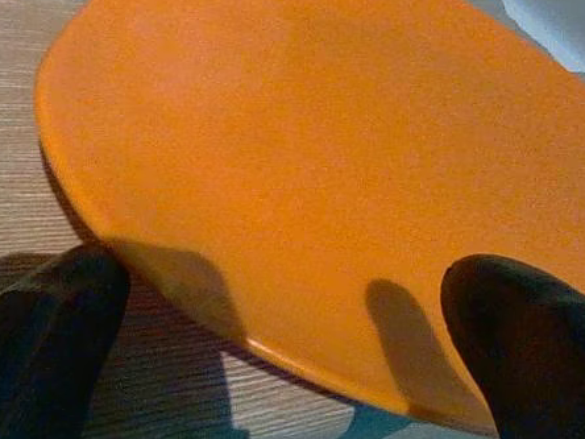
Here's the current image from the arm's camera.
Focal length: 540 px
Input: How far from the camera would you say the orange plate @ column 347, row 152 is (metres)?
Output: 0.158
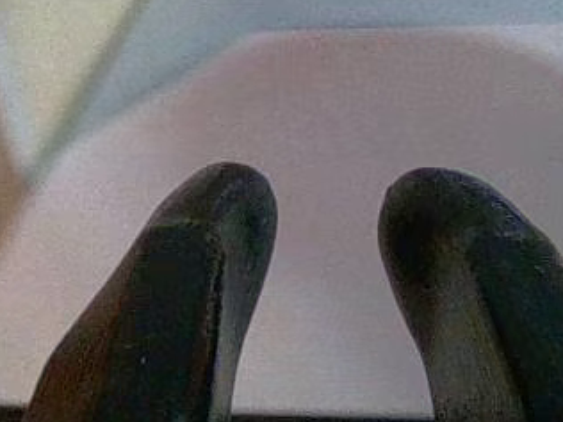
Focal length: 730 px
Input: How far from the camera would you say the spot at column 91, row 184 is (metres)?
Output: 0.328
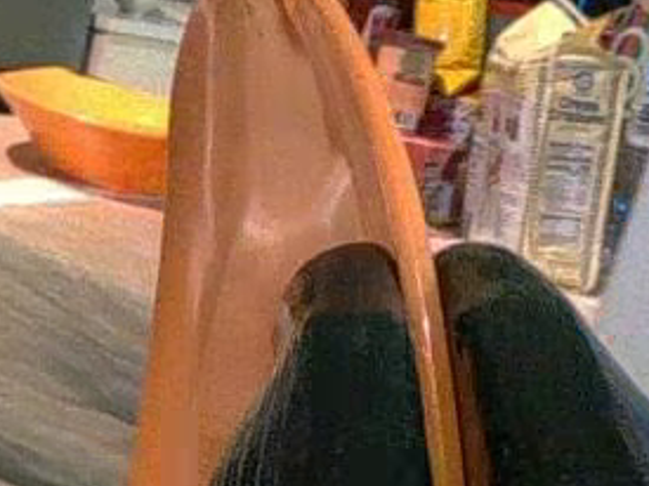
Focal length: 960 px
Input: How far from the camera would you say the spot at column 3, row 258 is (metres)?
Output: 0.531
